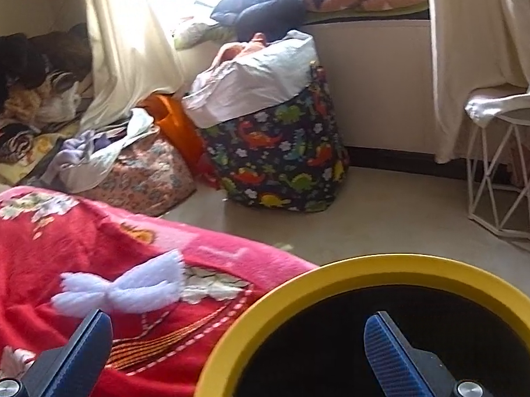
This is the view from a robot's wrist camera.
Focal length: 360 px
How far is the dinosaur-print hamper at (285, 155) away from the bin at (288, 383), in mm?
973 millimeters
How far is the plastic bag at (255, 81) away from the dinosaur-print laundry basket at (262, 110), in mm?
96 millimeters
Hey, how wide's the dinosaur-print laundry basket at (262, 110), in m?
0.491 meters
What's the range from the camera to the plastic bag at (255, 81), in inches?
41.9 inches
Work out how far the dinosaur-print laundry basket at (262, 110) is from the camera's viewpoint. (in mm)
1096 millimeters
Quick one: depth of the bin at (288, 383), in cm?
27.9 centimeters
